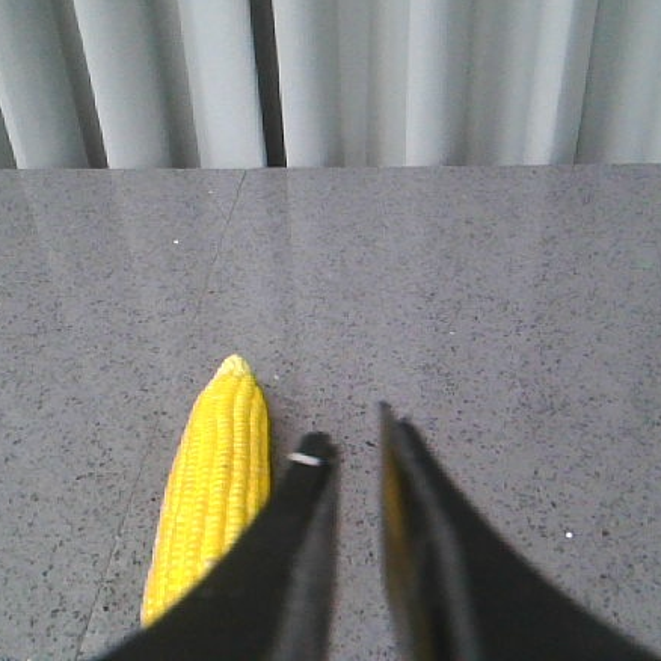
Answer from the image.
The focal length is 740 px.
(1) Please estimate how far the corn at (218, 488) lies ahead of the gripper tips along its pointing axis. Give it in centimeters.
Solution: Approximately 18 cm
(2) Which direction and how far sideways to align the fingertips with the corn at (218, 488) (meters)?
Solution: Left by 0.06 m
